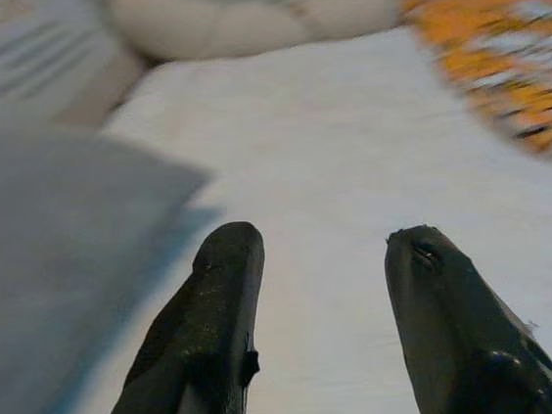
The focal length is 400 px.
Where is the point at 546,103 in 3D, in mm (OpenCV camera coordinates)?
(379, -146, 540)

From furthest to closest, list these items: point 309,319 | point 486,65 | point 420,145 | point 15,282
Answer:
point 486,65, point 420,145, point 309,319, point 15,282

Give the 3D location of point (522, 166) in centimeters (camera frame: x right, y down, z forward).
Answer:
(28.5, -4.7, 44.8)

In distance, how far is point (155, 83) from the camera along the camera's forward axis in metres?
0.87

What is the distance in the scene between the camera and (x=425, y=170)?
1.542ft

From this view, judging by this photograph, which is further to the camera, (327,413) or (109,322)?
(109,322)

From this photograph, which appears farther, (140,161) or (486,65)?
(486,65)

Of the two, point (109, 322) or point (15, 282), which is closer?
point (15, 282)

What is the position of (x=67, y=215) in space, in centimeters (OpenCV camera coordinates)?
(-14.5, 0.6, 28.1)

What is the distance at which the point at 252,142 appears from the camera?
58.6 centimetres

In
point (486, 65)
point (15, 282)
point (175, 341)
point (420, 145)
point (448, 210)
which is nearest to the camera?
point (175, 341)

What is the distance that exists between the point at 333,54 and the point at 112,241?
2.405 feet

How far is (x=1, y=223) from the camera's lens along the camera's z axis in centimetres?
25.4

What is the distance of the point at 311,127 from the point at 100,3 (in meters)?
0.59

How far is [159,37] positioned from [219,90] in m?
0.26

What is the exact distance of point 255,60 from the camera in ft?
3.00

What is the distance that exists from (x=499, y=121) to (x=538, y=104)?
7.2 cm

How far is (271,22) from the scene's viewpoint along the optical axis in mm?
960

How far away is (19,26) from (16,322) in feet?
1.72

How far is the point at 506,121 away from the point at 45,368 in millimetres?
563

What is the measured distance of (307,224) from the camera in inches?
16.25

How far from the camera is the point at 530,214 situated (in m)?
0.38

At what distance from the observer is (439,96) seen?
2.100ft
